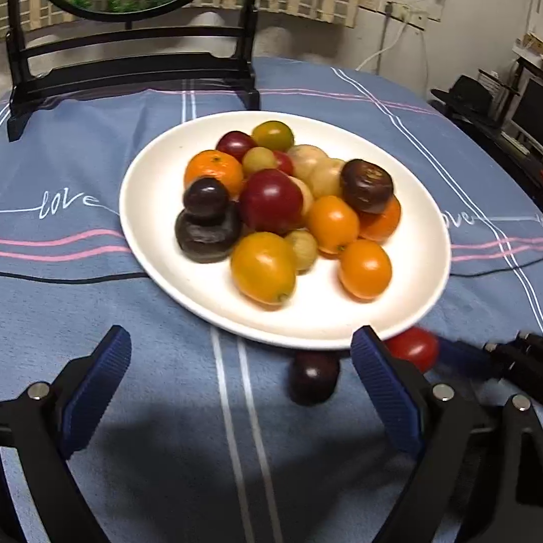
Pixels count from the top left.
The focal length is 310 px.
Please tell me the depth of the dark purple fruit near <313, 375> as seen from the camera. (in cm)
Maybe 14.0 cm.
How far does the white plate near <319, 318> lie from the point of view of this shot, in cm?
Roughly 17.9 cm.
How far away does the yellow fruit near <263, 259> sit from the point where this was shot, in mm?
About 165 mm from the camera.
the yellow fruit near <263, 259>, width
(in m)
About 0.036 m.
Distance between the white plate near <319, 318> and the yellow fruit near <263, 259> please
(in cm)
~5.3 cm
